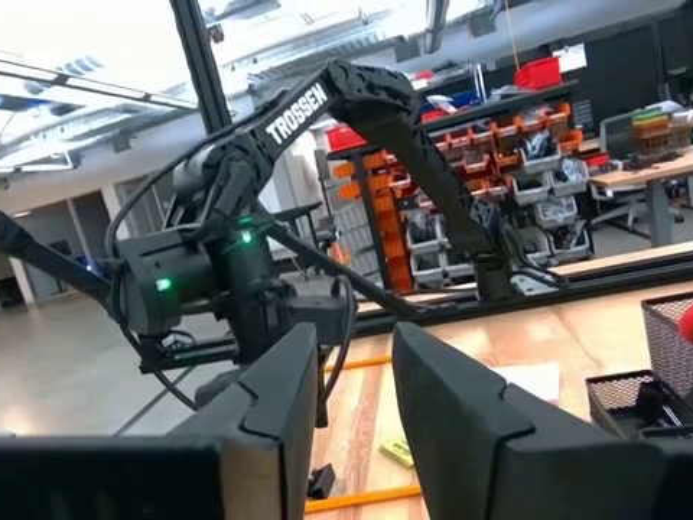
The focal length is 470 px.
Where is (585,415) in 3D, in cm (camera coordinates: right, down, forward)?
(21.2, 13.9, 43.4)

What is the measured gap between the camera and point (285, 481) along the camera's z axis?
62 millimetres

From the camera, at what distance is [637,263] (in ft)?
2.441

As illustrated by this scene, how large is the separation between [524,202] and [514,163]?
0.609 feet

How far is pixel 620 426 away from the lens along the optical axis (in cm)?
39.4

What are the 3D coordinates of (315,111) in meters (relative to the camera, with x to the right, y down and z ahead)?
(-0.033, -0.151, 0.476)

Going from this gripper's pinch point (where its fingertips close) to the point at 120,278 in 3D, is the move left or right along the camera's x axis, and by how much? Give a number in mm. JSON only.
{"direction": "left", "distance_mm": 175}

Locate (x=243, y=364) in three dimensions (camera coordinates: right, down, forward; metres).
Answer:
(-0.090, 0.090, 0.394)

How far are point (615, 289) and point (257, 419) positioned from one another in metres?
0.743

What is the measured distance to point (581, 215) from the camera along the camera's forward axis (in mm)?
2251

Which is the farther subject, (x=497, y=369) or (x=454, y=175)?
(x=454, y=175)

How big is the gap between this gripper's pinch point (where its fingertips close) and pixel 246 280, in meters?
0.289

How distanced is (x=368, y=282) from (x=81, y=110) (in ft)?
16.215

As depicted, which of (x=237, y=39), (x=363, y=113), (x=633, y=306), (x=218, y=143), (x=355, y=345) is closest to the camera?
(x=218, y=143)

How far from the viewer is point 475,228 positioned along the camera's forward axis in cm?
67.0

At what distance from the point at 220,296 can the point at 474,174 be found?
2.039 m

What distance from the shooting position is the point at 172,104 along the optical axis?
4.697 m

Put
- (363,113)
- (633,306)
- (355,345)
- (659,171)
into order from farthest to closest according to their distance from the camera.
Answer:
(659,171) > (355,345) > (633,306) > (363,113)

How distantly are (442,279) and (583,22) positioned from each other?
10.708 feet

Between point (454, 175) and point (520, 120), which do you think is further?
point (520, 120)

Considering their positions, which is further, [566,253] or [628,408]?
[566,253]

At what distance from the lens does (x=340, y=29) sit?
183.18 inches

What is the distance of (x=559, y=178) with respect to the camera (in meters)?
2.191

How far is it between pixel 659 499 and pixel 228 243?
1.201 ft

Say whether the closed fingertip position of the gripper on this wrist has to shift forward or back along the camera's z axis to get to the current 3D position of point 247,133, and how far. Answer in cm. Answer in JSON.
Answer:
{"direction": "forward", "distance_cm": 29.5}

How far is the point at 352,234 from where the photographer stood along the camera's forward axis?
2857 mm

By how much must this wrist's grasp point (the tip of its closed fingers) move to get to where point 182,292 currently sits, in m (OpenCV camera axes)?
(-0.129, 0.006, 0.242)
